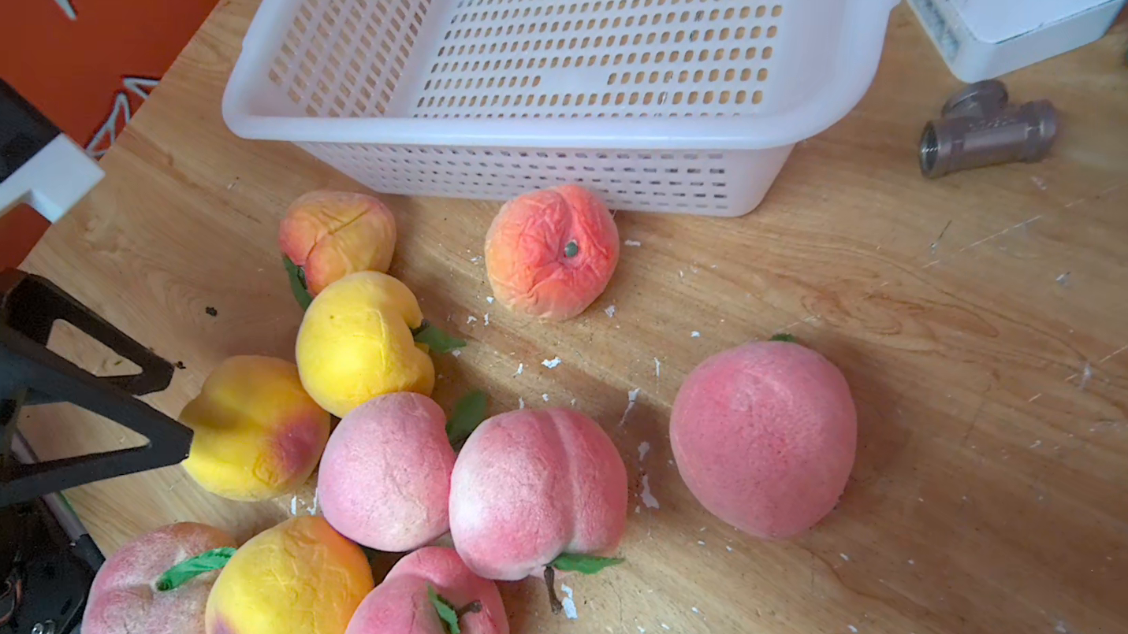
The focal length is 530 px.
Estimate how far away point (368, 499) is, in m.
0.239
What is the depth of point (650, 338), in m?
0.297
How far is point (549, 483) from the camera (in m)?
0.212
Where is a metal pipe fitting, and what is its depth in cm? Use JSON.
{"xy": [985, 124], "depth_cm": 25.2}
